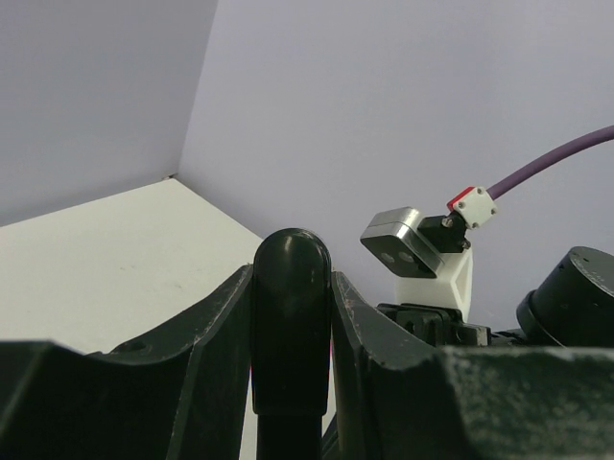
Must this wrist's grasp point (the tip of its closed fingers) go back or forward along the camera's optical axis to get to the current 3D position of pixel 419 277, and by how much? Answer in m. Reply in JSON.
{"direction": "forward", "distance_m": 0.084}

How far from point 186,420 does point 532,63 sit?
64.3cm

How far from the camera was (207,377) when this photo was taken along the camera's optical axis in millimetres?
82

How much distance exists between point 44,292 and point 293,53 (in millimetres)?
551

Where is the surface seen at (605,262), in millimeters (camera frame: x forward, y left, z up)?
(209, -169, -16)

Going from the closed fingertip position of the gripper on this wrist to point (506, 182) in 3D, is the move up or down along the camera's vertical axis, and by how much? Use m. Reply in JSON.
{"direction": "up", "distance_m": 0.046}

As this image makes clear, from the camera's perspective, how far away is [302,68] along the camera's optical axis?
68.0 cm

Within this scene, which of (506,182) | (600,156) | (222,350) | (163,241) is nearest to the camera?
(222,350)

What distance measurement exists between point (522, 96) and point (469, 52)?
0.102m

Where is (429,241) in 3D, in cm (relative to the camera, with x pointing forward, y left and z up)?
(21.7, -7.1, -0.4)

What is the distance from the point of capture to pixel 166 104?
0.738m

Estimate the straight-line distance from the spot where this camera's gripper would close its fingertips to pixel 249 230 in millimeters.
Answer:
707

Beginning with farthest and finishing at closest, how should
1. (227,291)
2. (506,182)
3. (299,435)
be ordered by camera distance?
(506,182) > (299,435) > (227,291)

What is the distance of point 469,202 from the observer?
206 millimetres

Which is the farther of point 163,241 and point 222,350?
point 163,241

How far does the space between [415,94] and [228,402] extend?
61.3cm

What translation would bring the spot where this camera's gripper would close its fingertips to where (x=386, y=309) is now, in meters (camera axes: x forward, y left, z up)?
(0.082, -0.055, -0.029)

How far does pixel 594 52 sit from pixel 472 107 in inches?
6.24

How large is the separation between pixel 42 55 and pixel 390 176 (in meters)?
0.548

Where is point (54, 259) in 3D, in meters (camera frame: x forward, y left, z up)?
(0.552, 0.371, -0.037)

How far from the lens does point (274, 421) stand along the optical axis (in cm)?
14.0

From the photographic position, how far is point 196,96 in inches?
31.31

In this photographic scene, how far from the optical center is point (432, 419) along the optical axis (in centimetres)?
3.8

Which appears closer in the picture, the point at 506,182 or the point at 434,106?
the point at 506,182

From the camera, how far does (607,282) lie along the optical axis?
0.638 ft

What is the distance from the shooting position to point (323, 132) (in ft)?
2.304
